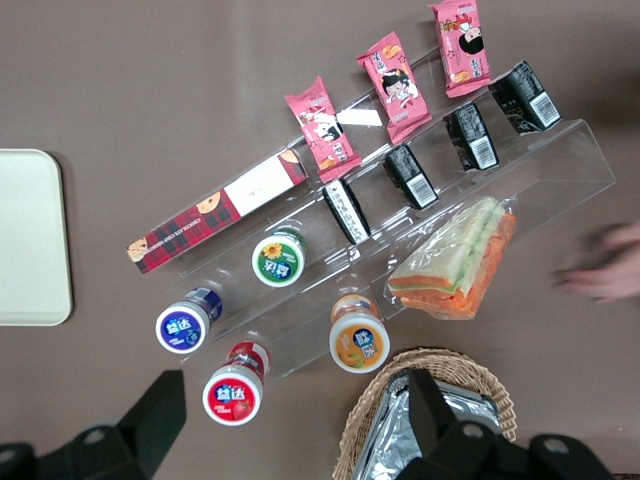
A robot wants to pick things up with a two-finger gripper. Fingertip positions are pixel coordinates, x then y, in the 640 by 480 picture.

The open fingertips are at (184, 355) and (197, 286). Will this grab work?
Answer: Yes

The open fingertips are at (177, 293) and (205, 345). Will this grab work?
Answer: No

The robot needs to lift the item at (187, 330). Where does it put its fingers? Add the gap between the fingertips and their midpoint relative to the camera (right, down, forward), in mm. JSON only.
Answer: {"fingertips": [[187, 355], [192, 285]], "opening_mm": 85, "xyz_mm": [-155, 93, 444]}

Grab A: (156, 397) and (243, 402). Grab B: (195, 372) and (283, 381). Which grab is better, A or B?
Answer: B

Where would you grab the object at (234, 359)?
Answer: [[204, 368], [273, 399]]

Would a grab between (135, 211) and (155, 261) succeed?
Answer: No

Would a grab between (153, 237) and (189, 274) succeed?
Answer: No

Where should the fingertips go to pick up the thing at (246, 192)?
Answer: [[208, 190], [235, 233]]

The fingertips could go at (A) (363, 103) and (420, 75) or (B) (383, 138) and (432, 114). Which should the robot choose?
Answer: A

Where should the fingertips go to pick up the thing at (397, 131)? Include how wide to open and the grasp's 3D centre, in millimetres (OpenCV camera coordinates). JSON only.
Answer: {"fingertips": [[368, 103], [417, 79]], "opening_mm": 71, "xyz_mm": [90, -195, 503]}

